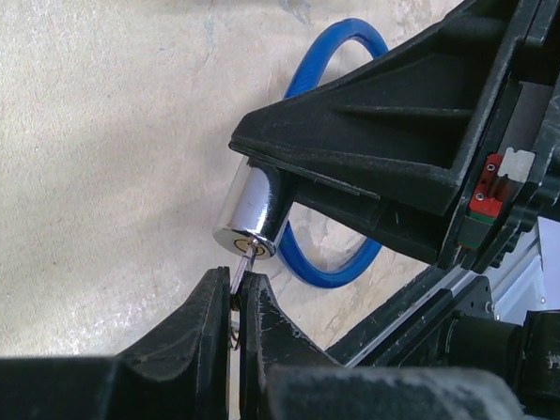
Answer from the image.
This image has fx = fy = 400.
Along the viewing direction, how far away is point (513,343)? About 35.9 centimeters.
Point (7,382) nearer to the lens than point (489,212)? Yes.
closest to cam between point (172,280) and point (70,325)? Point (70,325).
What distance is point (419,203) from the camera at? About 12.3 centimeters.
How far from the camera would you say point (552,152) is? About 10.4 centimeters.
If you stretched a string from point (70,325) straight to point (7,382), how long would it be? About 17.7 centimeters.
